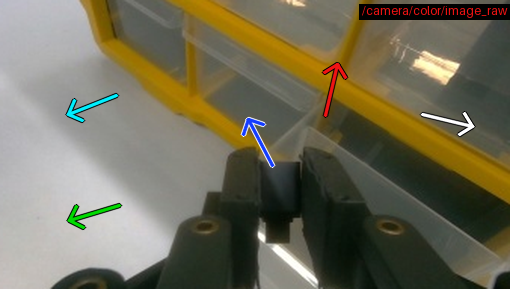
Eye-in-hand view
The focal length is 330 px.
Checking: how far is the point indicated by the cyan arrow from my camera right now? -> About 30.2 cm
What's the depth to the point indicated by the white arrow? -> About 15.7 cm
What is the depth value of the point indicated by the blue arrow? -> About 27.5 cm
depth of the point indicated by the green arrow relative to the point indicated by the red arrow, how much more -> About 5.6 cm
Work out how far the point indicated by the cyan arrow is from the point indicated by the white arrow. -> About 31.3 cm
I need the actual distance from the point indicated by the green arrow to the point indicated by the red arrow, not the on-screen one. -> About 21.5 cm
